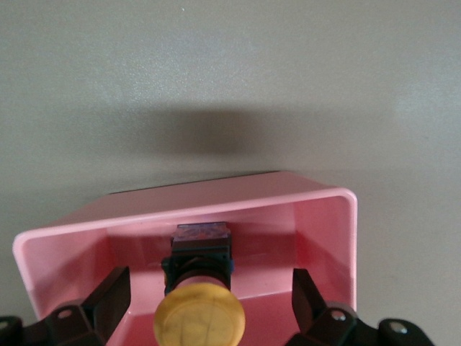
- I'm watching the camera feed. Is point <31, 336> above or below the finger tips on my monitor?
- In the photo, point <31, 336> is below the finger tips.
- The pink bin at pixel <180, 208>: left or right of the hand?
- left
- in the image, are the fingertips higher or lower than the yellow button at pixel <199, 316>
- The fingertips are higher in the image.
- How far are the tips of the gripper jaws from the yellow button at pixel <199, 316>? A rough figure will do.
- About 6 centimeters straight-line.
